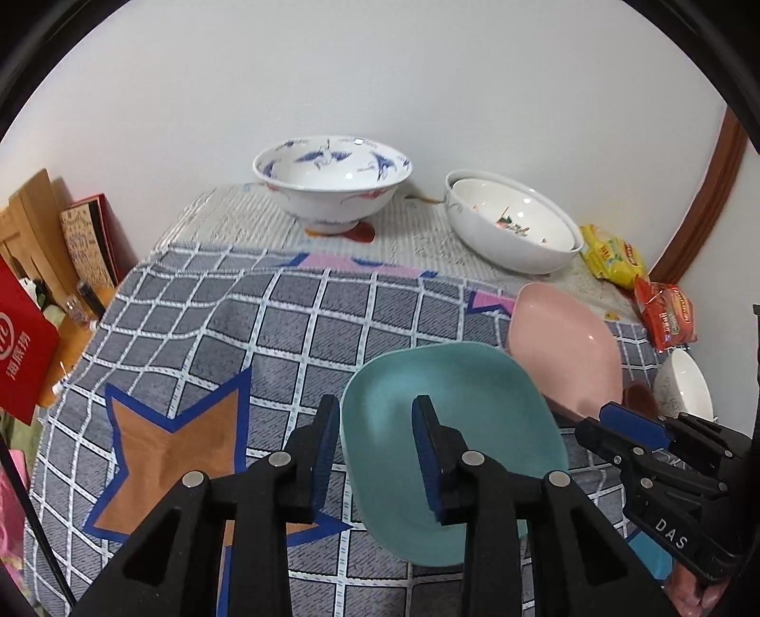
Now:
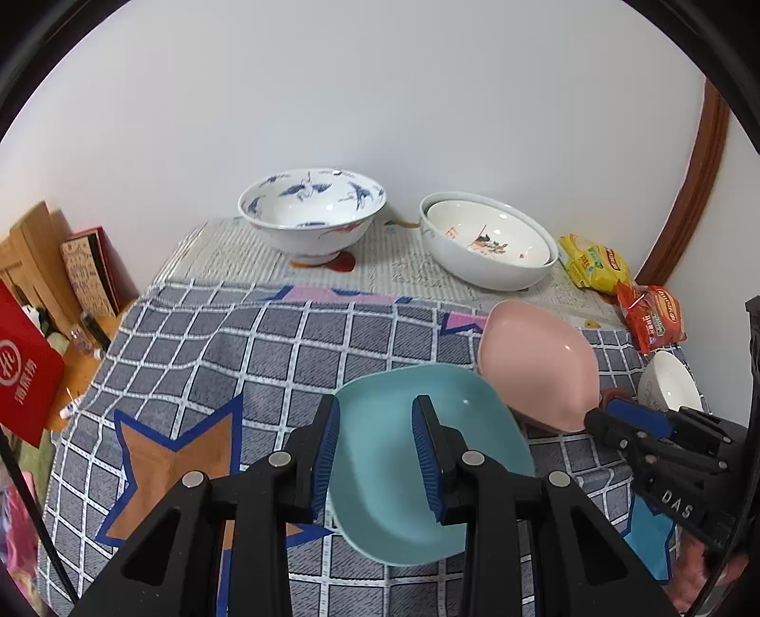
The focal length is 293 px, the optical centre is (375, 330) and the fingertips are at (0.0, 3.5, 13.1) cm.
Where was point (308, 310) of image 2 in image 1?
[327, 278]
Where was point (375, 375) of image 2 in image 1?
[398, 352]
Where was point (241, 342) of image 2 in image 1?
[251, 310]
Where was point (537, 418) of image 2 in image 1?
[566, 406]
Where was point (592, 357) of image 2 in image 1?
[615, 348]
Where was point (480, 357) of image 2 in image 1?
[510, 339]
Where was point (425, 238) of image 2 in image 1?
[450, 213]
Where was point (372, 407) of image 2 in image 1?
[398, 387]
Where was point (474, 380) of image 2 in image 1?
[505, 362]
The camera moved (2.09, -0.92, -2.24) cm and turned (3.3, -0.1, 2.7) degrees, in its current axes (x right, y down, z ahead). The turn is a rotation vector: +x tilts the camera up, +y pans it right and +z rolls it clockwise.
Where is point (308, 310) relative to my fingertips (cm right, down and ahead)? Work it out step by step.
Same point in image 1: (327, 278)
Lens distortion: small
With the camera's turn undone = (327, 278) rotated by (-3.3, 0.1, -2.7) degrees = (326, 298)
Parallax in x = 326 - 308 = 18 px
Pixels from centre = 326 - 375 = -49 px
Depth = (focal length * move right - pixels from centre * move ahead) / parallax = (293 * 2.09 - (-49) * (-2.24)) / 18 = (612.37 - 109.76) / 18 = 502.61 / 18 = 27.9 cm
Right of the camera = (x - centre x) * depth / focal length = (308 - 375) * 27.9 / 293 = -6.4 cm
Down from the camera = (y - centre y) * depth / focal length = (310 - 330) * 27.9 / 293 = -1.9 cm
From the fingertips = (right, down, depth) - fingertips = (-6.4, -1.9, 27.9) - (0.0, 3.5, 13.1) = (-6.4, -5.4, 14.8) cm
Is that point where the fingertips would close? no
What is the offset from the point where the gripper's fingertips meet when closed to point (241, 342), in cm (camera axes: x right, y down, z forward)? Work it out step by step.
Same point in image 1: (251, 310)
Lens distortion: too large to triangulate
Depth by eye: about 24.3 cm
Right of the camera: about -12.0 cm
Down from the camera: about 1.1 cm
From the fingertips = (right, down, depth) - fingertips = (-12.0, 1.1, 24.3) - (0.0, 3.5, 13.1) = (-12.0, -2.4, 11.2) cm
Is that point where the fingertips would close? no
